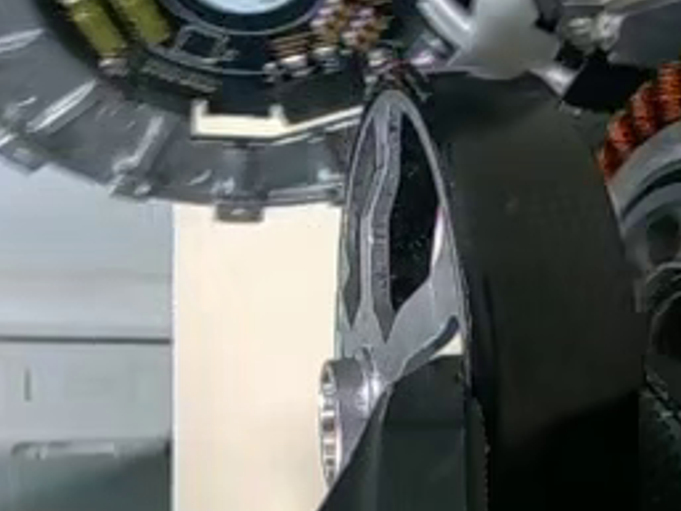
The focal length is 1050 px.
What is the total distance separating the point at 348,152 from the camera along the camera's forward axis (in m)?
0.160

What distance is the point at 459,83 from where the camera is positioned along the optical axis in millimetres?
108

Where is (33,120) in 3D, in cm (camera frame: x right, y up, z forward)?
(-4.2, 1.8, 14.6)

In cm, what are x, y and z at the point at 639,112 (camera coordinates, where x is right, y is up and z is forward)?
(4.1, 2.0, 14.1)

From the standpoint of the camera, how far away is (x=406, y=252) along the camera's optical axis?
0.414 ft

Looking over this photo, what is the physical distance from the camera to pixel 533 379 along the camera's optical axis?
0.265ft

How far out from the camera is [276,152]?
0.161m

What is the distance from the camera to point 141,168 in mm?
157

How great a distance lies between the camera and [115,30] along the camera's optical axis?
0.463 ft

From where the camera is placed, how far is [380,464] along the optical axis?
0.073m

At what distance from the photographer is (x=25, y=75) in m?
0.141

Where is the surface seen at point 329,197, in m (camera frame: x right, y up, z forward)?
(-0.001, 0.009, 0.167)
